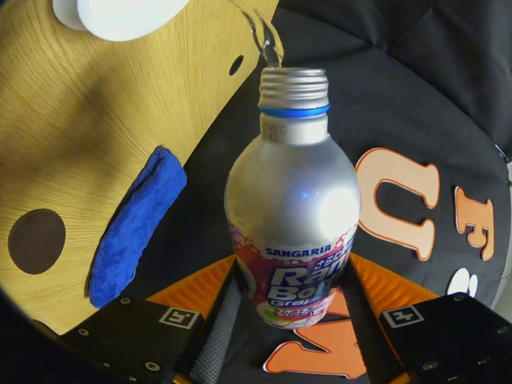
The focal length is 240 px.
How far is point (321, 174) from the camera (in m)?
0.09
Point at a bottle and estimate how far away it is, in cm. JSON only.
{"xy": [292, 199], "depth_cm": 8.4}
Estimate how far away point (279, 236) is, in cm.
8.7
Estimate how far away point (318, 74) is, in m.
0.08
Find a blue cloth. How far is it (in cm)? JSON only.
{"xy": [160, 181], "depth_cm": 36.4}
